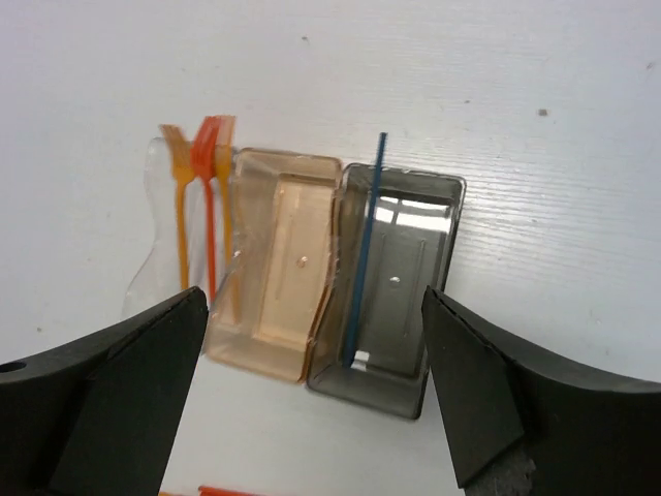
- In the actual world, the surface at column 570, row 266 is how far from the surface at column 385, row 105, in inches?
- Looks like 7.5 inches.
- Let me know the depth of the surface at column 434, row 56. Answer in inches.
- Depth: 12.9 inches.
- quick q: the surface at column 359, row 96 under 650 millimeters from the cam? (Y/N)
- Y
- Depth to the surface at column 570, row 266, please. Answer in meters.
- Somewhere near 0.297 meters.
